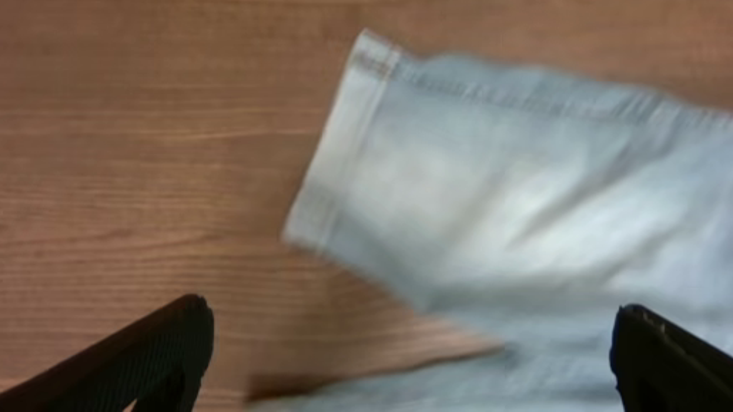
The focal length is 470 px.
Input: If the gripper moves 600 mm in the direction it points, is it still short of the denim shorts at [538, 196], or not?
Output: No
Input: Is the denim shorts rightward of where the gripper currently is?
Output: Yes
